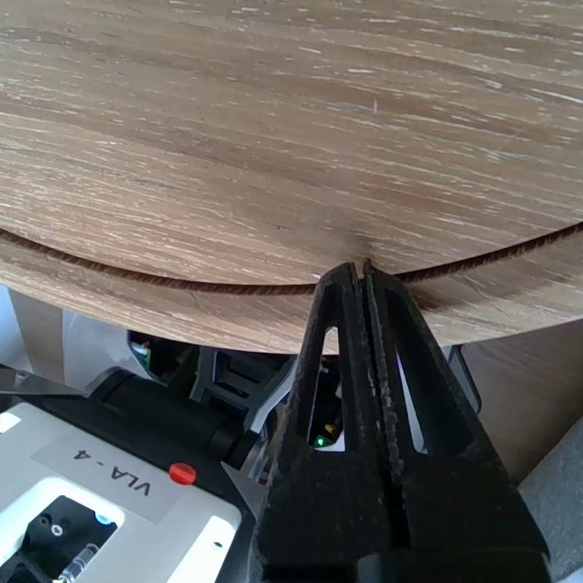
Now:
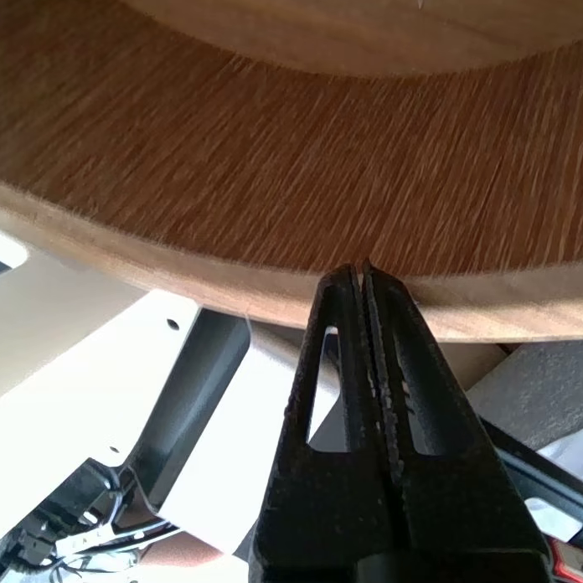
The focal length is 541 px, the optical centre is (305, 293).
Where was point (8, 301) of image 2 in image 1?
[126, 566]
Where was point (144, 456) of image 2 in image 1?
out of view
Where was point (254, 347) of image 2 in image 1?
hidden
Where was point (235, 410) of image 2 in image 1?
out of view
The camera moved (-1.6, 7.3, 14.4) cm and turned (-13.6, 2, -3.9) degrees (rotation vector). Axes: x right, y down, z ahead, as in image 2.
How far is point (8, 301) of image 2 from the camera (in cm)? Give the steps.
Same point in image 1: (126, 566)
Lens distortion: small
With the camera's turn undone = (126, 566) rotated by (13.6, -2, 3.9) degrees = (108, 410)
Parallax in y = 410 - 301 = 109 px
Pixels from centre = 410 - 293 = 117 px
Depth = (focal length * move down - pixels from centre * move ahead) / parallax = (541 * 7.3 - 117 * 14.4) / 109 = (3949.3 - 1684.8) / 109 = 2264.5 / 109 = 20.8 cm
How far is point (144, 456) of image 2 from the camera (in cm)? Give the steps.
Same point in image 1: out of view, so can't triangulate
Estimated depth ~ 33.1 cm
